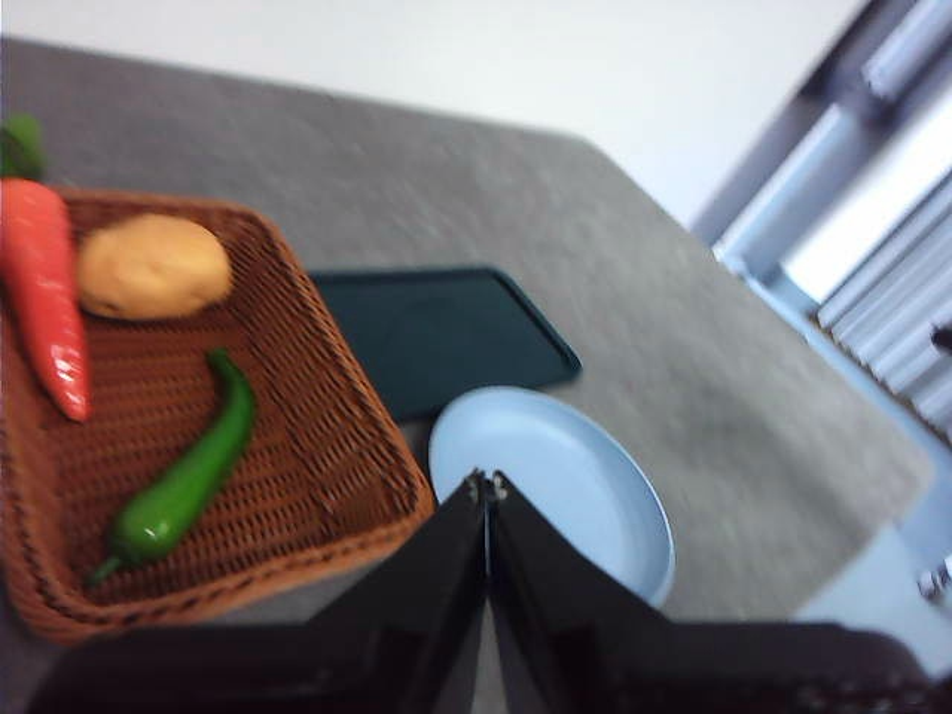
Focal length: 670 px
the potato depth estimate (centimetres) = 41
the pepper approach-axis distance ahead of gripper (centimetres) = 20
depth reading for the carrot (centimetres) = 37
the potato L/R of the fingertips = left
gripper approach offset of the wicker basket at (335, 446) (centimetres) = 26
